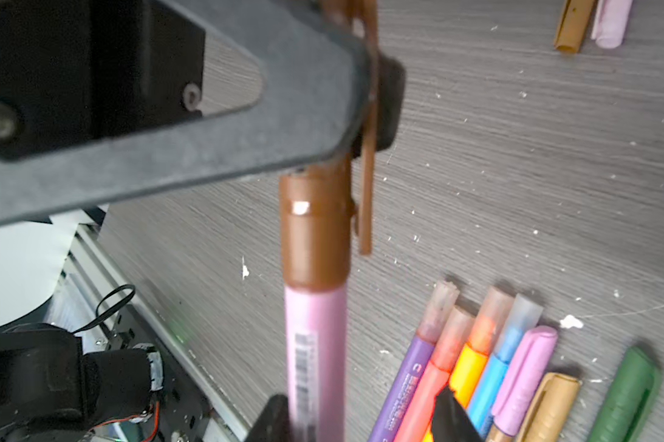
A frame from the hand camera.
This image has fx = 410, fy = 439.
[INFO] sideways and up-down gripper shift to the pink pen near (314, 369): Left 0 inches, then up 1 inch.
